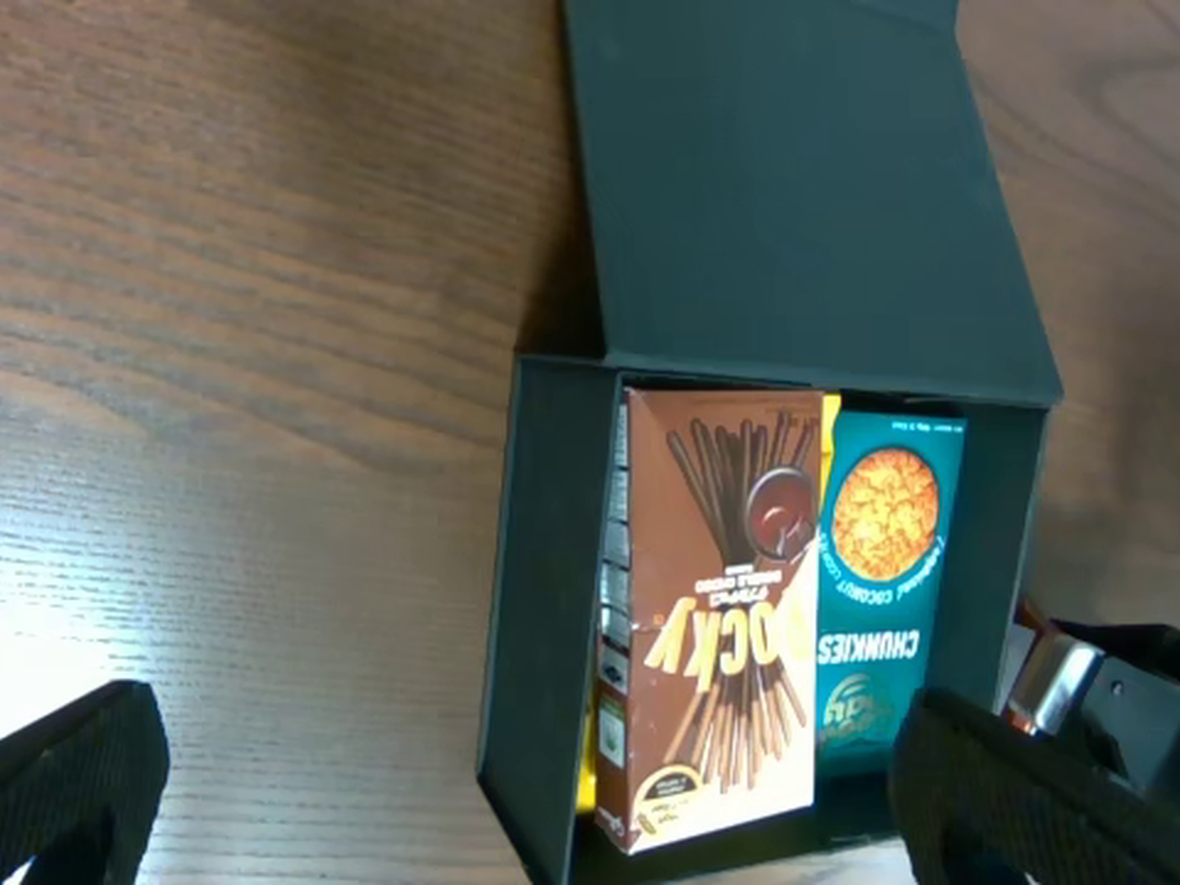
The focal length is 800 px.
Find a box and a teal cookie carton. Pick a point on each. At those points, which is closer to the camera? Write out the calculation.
Box: pixel (814, 269), depth ≈ 28.0 cm
Teal cookie carton: pixel (896, 451), depth ≈ 33.3 cm
Comparison: 28.0 < 33.3
Closer to the camera: box
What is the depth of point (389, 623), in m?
0.313
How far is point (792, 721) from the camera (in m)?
0.275
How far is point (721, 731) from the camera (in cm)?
26.2
